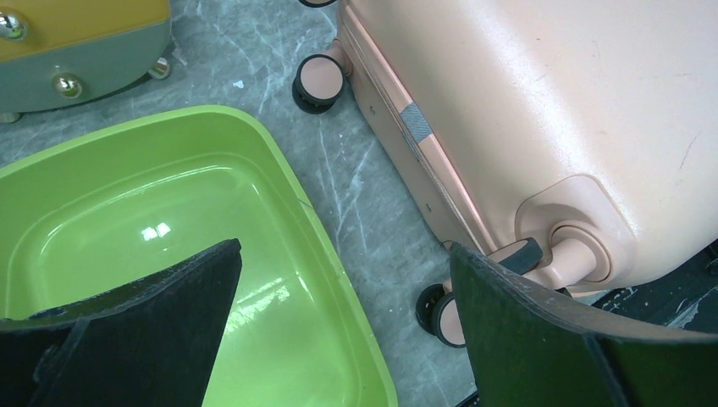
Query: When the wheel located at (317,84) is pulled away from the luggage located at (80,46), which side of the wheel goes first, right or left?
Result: right
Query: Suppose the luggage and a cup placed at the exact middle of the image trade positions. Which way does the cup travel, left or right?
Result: left
